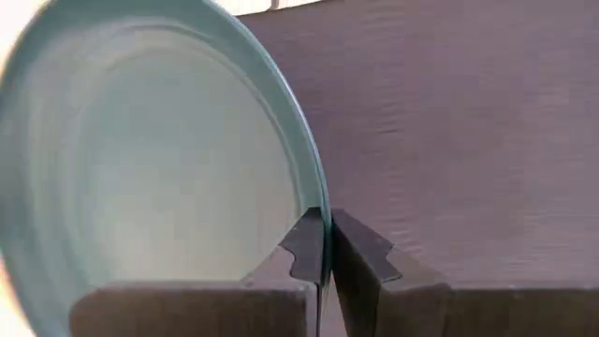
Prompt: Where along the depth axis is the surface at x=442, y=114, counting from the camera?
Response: Its depth is about 183 millimetres.

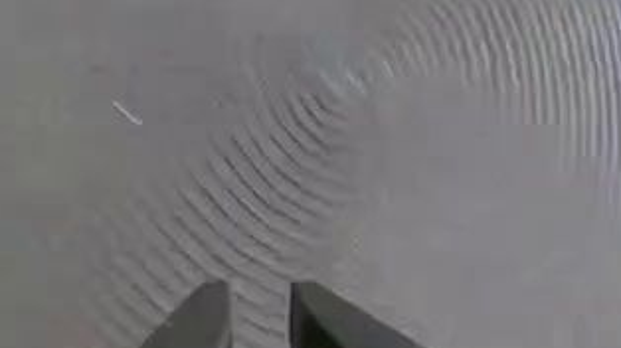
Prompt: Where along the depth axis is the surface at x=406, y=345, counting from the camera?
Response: Its depth is about 81 millimetres.

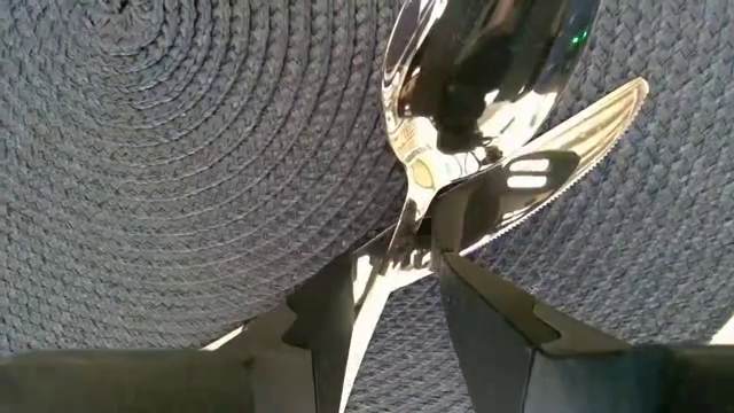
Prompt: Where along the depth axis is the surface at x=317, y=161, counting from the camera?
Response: Its depth is about 110 millimetres.

